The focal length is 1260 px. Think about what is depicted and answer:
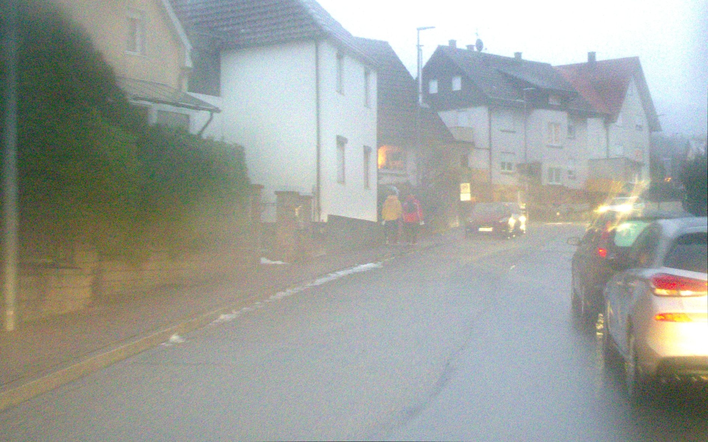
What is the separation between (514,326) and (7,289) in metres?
6.39

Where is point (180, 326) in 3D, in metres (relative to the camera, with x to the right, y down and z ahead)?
(-1.92, 1.22, 14.15)

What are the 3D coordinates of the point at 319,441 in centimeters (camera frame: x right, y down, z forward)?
(-21, 146, 821)

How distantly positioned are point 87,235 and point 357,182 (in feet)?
70.8

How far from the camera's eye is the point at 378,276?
25.8 meters

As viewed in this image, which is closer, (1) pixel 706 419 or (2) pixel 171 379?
(1) pixel 706 419

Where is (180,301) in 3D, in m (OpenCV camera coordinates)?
(-2.28, 1.13, 16.89)

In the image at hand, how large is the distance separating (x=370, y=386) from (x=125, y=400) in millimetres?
2133

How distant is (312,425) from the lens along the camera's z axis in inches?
347

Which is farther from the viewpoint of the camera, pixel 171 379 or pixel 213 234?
pixel 213 234

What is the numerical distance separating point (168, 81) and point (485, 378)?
23.9 meters

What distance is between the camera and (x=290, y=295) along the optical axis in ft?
65.4

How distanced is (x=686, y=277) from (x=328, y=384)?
3146mm

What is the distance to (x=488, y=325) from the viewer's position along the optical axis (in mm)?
16227

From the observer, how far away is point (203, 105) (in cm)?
3248

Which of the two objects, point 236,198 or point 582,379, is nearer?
point 582,379

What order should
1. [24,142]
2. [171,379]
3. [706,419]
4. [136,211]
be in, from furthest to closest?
[136,211] → [24,142] → [171,379] → [706,419]

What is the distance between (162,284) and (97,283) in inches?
155

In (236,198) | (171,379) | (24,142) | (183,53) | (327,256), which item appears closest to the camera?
(171,379)

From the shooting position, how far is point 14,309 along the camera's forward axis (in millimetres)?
13210

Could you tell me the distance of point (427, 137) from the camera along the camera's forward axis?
56.0 meters

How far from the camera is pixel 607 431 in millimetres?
8887

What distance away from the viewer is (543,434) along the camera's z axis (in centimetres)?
858
